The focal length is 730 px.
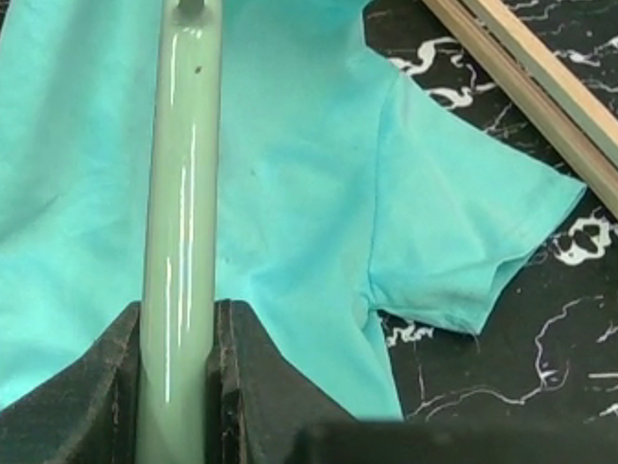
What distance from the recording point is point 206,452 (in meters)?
0.116

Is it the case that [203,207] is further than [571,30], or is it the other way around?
[571,30]

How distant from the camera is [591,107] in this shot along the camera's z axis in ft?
1.420

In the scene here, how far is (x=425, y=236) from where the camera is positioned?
404mm

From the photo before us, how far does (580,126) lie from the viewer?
442mm

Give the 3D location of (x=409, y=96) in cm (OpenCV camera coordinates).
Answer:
(6.3, -8.6, 47.1)

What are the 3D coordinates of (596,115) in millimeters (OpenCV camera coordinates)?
(161, -66, 429)

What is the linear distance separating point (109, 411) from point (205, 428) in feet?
0.101

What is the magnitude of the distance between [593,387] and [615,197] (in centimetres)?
11.6

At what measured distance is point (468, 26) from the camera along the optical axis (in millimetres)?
513

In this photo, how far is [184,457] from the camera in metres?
0.111

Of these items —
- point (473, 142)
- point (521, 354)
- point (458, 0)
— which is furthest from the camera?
point (458, 0)

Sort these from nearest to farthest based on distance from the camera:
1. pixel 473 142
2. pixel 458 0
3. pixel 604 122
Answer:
1. pixel 604 122
2. pixel 473 142
3. pixel 458 0

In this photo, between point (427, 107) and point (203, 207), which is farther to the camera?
point (427, 107)

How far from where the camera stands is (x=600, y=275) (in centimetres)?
41.8

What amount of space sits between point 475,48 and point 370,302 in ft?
0.721

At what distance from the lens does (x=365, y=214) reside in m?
0.413

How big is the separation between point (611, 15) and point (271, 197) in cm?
31.4

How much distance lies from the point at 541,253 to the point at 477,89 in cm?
13.3

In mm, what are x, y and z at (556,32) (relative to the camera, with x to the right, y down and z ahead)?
(177, -144, 543)

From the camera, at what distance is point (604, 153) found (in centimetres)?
44.8

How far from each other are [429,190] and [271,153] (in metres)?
0.095

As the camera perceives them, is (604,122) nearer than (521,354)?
No
